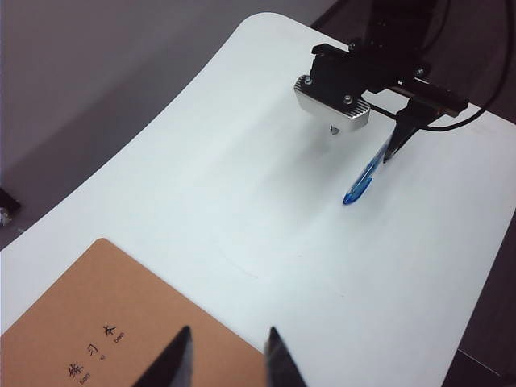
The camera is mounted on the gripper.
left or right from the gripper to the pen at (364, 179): right
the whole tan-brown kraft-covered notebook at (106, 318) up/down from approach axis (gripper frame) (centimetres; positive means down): 20.6
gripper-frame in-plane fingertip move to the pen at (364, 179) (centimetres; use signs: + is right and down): (12.8, 12.1)
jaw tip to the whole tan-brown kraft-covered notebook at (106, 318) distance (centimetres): 32.0
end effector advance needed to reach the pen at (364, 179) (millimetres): 336
